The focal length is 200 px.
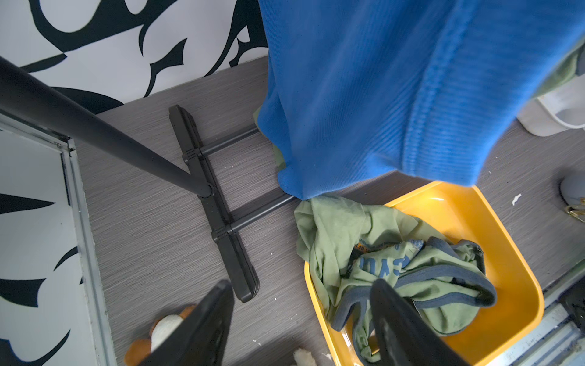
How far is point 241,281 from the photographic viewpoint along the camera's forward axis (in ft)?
1.119

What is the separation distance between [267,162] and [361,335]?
1.132 ft

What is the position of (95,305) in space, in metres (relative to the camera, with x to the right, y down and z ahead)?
(-0.363, 0.216, 0.367)

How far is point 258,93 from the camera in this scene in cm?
49.6

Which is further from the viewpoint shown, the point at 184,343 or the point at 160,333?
the point at 160,333

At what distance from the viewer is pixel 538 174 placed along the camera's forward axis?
474mm

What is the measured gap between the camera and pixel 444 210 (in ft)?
1.408

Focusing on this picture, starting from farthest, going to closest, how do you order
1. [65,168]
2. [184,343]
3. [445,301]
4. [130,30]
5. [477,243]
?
[65,168], [477,243], [130,30], [445,301], [184,343]

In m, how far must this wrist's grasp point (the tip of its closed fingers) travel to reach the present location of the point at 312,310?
0.327

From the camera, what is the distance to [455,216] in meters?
0.424

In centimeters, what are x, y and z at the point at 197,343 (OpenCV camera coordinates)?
(-3.5, 5.4, 7.0)

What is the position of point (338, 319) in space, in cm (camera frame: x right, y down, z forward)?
(6.4, 21.4, 32.7)

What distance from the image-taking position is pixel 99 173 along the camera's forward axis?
426 millimetres

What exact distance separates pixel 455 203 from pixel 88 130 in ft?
1.823

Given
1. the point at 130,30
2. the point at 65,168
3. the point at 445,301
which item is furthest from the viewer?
the point at 65,168

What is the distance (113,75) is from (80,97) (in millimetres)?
82

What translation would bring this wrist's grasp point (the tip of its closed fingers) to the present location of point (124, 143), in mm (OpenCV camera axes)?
(-156, -78, 87)

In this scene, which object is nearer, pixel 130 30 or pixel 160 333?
pixel 160 333

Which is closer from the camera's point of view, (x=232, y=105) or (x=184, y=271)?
(x=184, y=271)

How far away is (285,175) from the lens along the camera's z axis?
39.7cm

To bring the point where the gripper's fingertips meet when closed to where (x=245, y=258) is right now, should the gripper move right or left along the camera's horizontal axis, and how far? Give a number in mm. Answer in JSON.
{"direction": "left", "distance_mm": 95}

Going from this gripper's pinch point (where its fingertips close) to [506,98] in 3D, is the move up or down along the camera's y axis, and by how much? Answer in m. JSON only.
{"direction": "up", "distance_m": 0.070}

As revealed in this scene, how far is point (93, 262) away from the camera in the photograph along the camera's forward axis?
0.380m

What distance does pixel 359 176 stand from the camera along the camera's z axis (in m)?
0.121

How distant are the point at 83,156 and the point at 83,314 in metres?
0.290

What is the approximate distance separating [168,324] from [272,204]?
0.246 metres

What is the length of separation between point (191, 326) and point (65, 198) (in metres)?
0.579
